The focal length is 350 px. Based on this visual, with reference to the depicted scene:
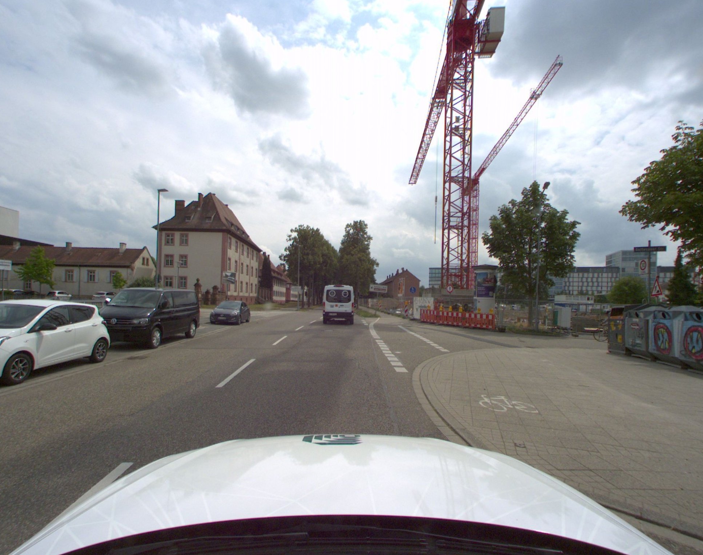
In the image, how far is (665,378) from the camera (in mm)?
7855

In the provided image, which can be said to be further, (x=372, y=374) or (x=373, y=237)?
(x=373, y=237)

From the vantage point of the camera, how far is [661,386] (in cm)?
702

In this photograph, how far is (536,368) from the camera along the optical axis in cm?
868

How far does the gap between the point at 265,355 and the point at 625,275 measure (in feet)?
204

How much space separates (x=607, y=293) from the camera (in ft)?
187

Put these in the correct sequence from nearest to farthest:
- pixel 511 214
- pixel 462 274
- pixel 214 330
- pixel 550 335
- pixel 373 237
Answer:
pixel 214 330
pixel 550 335
pixel 511 214
pixel 462 274
pixel 373 237

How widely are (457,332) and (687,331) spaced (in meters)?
10.2

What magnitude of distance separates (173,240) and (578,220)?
51.0 m

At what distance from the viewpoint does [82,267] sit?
5215cm

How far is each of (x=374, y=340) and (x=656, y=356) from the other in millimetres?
8554

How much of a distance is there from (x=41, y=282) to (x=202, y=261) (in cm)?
2250

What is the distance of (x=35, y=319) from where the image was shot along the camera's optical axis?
761 cm

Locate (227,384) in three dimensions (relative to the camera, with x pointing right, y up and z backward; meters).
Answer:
(-2.27, -1.91, -6.16)

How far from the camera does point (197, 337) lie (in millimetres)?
14091

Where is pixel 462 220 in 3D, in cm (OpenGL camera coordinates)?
(1033, 526, -3478)

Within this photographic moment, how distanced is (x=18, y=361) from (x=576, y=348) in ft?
57.1

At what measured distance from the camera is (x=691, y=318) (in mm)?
9406

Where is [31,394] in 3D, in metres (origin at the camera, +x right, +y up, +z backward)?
(-5.16, -1.85, -5.21)

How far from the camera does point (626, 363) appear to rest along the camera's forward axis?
10.1m

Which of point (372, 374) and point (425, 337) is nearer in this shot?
point (372, 374)

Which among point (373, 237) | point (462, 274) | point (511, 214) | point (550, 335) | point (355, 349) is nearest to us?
point (355, 349)

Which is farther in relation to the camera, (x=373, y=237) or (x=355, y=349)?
(x=373, y=237)
